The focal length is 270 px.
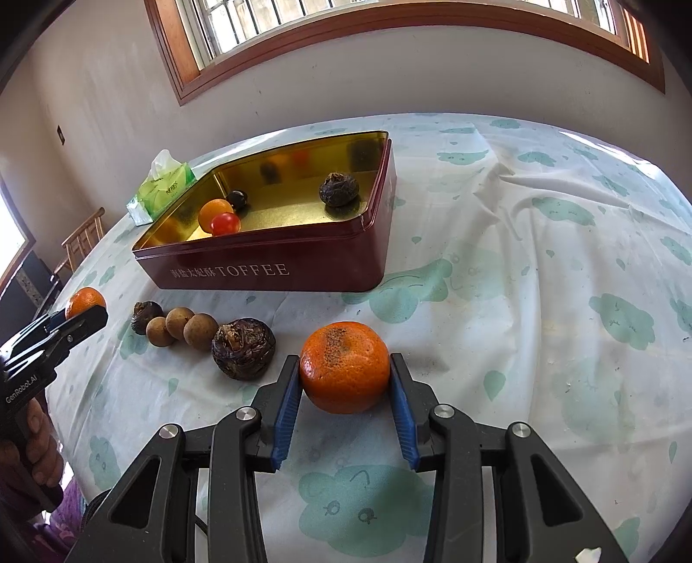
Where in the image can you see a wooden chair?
(84, 233)

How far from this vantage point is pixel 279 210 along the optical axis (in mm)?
262

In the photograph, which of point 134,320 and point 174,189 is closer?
point 134,320

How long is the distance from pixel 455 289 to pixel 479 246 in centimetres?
4.4

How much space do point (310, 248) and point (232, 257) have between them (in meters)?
0.06

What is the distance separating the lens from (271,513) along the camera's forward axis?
3.43 inches

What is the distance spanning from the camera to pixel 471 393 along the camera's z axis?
10.4 centimetres

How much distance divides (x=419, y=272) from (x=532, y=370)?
0.09 m

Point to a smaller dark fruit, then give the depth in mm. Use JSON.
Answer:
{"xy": [146, 315], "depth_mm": 176}

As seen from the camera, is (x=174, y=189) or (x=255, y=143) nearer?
(x=174, y=189)

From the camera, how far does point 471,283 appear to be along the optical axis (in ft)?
0.47

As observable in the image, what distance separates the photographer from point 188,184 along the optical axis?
432 mm

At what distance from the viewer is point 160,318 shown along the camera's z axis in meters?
0.16

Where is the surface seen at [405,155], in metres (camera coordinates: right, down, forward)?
(0.078, -0.177, 0.299)

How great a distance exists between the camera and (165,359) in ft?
0.53

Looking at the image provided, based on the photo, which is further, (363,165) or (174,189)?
(174,189)

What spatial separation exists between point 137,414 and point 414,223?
0.26m

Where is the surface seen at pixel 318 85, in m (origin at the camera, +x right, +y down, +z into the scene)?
(-0.069, -0.548, 0.537)

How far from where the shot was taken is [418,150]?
30.3cm
